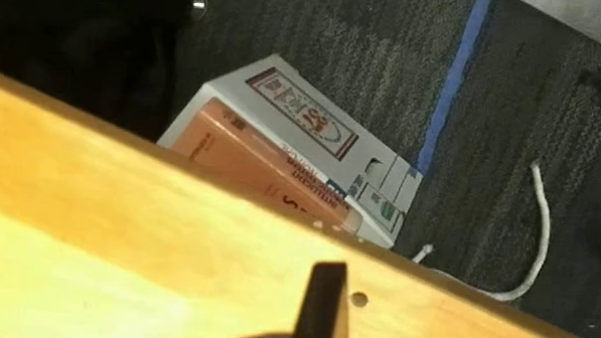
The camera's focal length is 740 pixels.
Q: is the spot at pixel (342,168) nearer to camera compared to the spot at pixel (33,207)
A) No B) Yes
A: A
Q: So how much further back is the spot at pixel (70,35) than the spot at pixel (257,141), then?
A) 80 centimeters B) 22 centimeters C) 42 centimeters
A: B
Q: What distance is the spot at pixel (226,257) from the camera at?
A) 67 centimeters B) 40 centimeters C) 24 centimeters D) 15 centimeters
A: B
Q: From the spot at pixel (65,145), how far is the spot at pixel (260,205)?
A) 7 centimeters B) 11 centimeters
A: B
